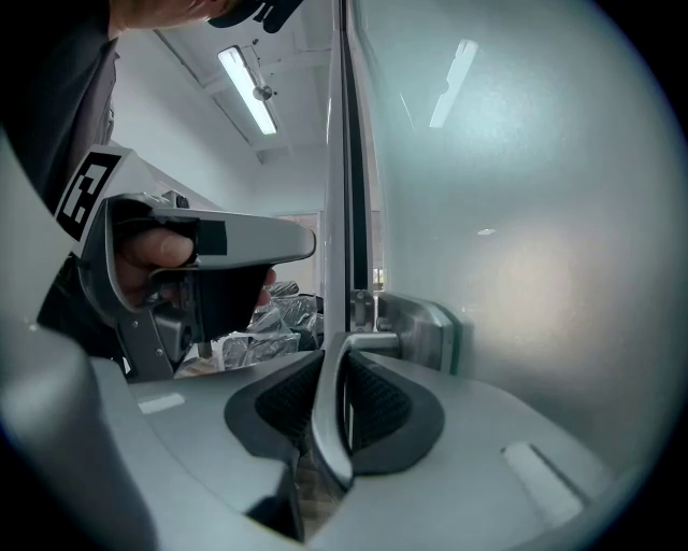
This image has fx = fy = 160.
For this photo, is the surface at column 234, row 144 or the surface at column 354, row 178 closer to the camera? Answer: the surface at column 354, row 178
How far away from the viewer does the surface at column 259, row 335 sit? No need to be exact. Write numbers in words. Answer: one hundred two centimetres
Work out how far the surface at column 314, row 282 is from the camera's viewpoint. No need to be exact. Write numbers in words. Answer: three hundred fifty-two centimetres
How far away does the surface at column 341, row 174 sit from the point where this was shot? No need to be exact. Write numbers in words. Answer: twenty-five centimetres
